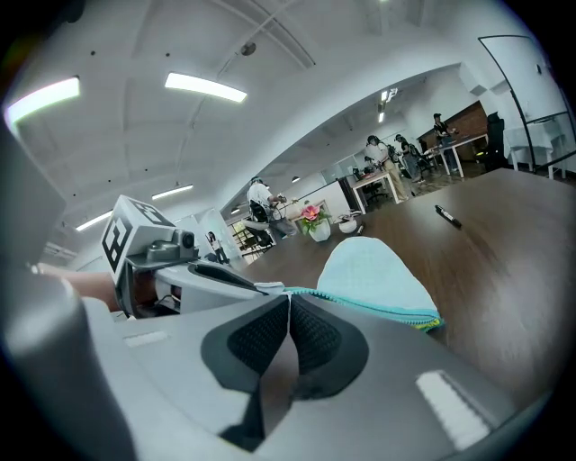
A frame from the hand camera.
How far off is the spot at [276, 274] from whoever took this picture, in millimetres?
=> ~429mm
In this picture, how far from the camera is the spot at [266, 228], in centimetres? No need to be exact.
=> ~196cm
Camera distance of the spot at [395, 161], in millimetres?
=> ~2096mm
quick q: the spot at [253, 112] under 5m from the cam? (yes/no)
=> Yes
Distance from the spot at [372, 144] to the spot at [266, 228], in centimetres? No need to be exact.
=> ~265cm
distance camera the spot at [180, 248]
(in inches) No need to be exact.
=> ~5in
